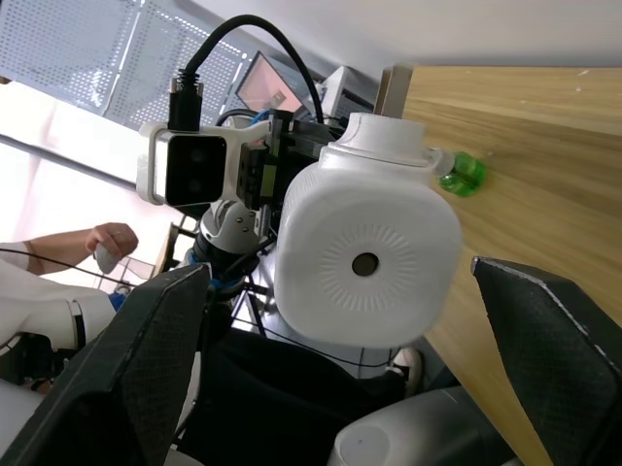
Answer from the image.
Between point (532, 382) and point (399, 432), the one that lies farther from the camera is point (399, 432).
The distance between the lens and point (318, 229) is 107 millimetres.
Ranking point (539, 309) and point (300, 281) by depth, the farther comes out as point (300, 281).
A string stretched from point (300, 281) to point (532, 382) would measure 63 millimetres.
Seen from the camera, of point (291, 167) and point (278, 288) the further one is point (291, 167).
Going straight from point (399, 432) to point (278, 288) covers 422 millimetres.
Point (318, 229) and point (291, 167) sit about 127 millimetres from each other.
